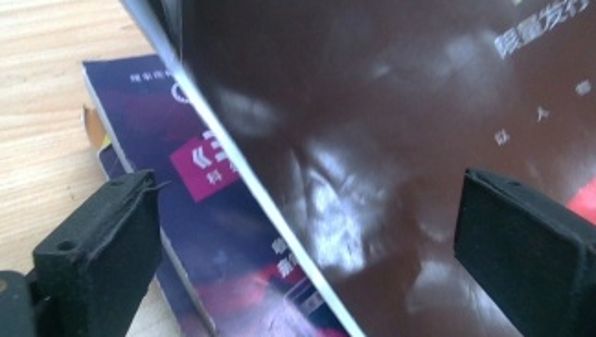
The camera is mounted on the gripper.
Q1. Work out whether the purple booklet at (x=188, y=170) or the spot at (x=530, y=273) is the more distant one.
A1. the purple booklet at (x=188, y=170)

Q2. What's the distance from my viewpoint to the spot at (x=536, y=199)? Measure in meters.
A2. 0.082 m

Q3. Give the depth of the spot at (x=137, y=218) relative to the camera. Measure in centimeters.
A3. 8.1 cm

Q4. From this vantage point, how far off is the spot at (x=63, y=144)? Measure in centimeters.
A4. 18.6 cm

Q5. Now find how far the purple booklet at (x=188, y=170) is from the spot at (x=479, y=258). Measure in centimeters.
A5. 10.0 cm

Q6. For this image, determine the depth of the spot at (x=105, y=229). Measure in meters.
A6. 0.069 m

